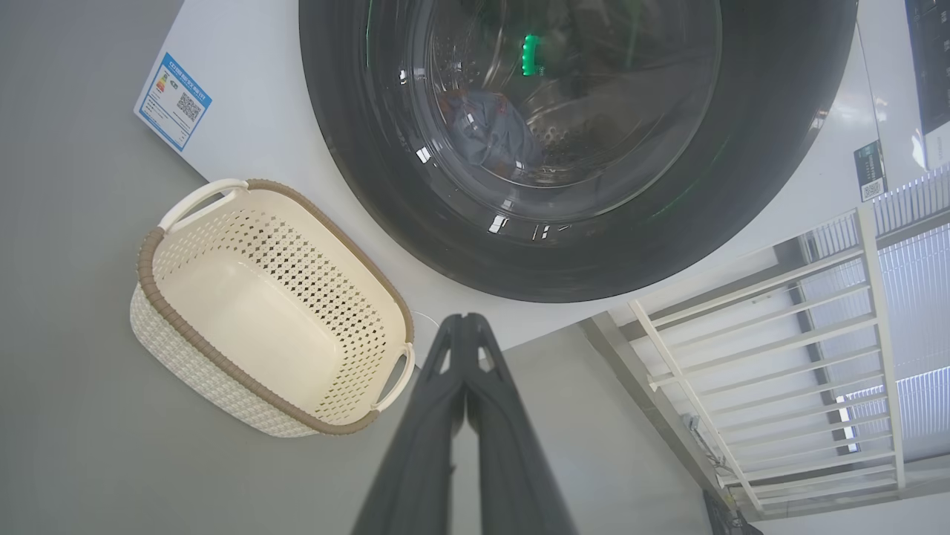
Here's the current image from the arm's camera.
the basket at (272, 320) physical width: 28 centimetres
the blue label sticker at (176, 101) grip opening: 8 centimetres
